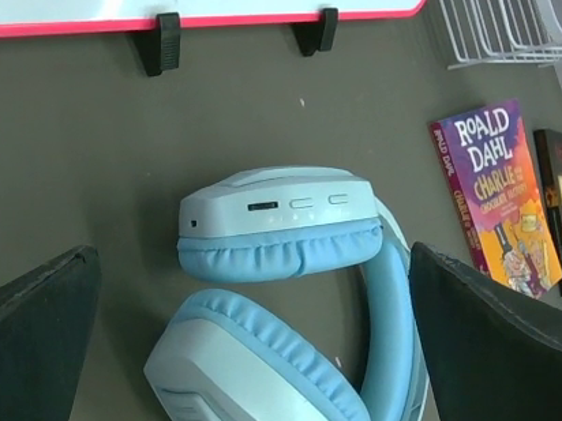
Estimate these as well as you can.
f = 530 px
[request] Which is the far one, the surface at (296, 376) or the surface at (277, 297)?
[reply] The surface at (277, 297).
[request] the camera and the surface at (111, 33) less than 400 mm apart? (Y/N)
[reply] Y.
[request] What's the distance from my viewpoint to the surface at (165, 222)?
[reply] Roughly 299 mm.
[request] which is nearer, the surface at (453, 119) or the surface at (195, 17)
[reply] The surface at (195, 17).
[request] How far is the surface at (111, 33) from the surface at (277, 297)?
[reply] Roughly 189 mm.
[request] Say the depth of the surface at (75, 286).
[reply] Roughly 128 mm.
